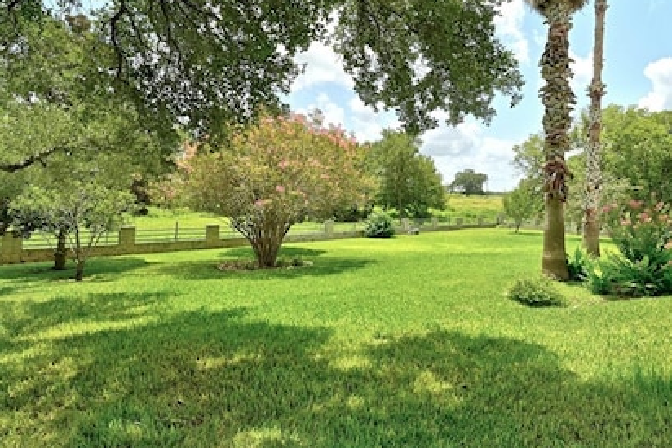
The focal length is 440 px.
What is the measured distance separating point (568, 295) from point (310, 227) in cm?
2537

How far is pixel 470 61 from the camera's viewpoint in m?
5.78

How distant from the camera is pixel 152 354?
5.56 meters

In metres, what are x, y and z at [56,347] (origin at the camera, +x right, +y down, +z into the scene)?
(-3.45, 1.52, 6.05)

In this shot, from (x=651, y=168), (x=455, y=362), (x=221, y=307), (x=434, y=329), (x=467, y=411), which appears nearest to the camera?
(x=467, y=411)

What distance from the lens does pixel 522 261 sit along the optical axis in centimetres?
1531

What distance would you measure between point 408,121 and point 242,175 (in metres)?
8.08

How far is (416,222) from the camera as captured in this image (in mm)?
37383

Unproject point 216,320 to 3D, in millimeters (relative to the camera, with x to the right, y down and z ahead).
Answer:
(-1843, 1501, 7371)

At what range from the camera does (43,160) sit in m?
9.91

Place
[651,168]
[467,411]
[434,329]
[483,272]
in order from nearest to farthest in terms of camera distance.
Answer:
[467,411] → [434,329] → [483,272] → [651,168]

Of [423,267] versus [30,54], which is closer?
[30,54]

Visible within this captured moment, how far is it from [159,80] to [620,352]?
292 inches

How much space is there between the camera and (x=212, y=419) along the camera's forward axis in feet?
12.2

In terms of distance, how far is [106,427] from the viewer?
364cm

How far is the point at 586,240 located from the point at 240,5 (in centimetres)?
1332

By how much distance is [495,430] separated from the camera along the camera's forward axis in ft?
10.9

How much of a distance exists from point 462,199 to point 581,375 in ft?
250

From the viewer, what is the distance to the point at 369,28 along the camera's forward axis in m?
6.20

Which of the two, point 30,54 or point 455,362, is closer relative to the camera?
point 455,362

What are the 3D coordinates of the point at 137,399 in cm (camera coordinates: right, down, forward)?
(-170, 152, 418)

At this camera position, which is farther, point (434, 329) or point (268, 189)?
point (268, 189)

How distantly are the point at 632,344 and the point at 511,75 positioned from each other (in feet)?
13.1
